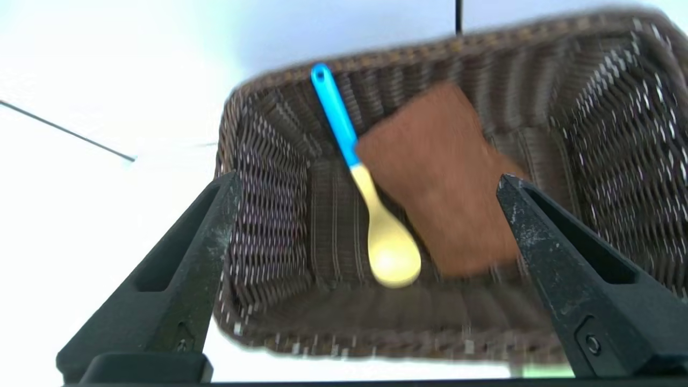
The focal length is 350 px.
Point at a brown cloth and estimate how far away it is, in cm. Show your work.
Position in the image: (436, 165)
Edges: (400, 109), (509, 260)
Span in the image = √((509 − 400)² + (260 − 109)²) = 186 px
Physical span ≈ 13.1 cm
Distance = focal length × physical span / span in the image = 350 × 13.1 / 186 = 24.7 cm
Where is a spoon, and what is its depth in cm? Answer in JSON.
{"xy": [393, 249], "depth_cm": 28.2}
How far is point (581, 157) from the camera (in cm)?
27.3
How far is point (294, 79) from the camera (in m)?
0.271
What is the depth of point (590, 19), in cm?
21.6
